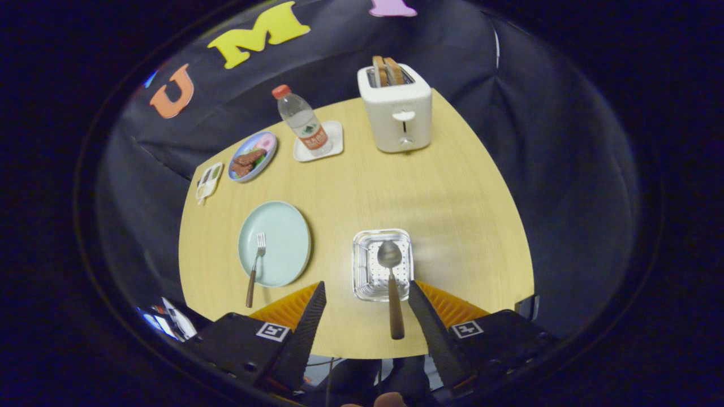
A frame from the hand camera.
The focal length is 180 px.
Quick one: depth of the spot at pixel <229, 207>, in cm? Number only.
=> 43.6
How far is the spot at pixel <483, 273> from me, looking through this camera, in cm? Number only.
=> 24.6
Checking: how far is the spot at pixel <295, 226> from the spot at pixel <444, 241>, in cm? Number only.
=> 28.9
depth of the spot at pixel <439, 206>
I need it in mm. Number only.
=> 318
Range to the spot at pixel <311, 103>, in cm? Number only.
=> 58.8
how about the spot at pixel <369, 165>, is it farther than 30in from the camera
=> No
